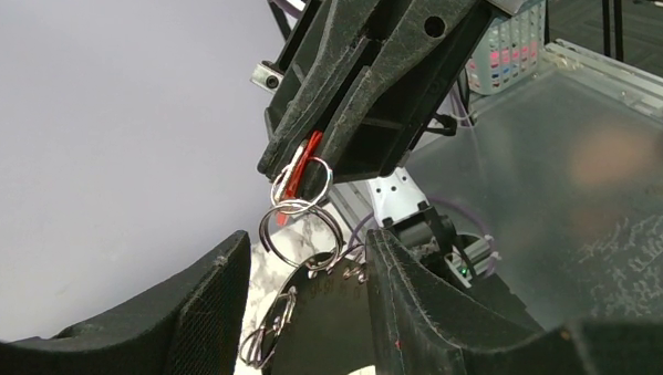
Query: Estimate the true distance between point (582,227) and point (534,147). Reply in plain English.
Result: Just about 18.6 cm.
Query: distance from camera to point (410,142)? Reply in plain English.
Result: Around 20.9 cm.
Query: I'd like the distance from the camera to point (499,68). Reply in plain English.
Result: Its depth is about 90.0 cm.
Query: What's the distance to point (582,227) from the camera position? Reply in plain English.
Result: About 66.1 cm.
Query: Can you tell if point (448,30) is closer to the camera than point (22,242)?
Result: Yes
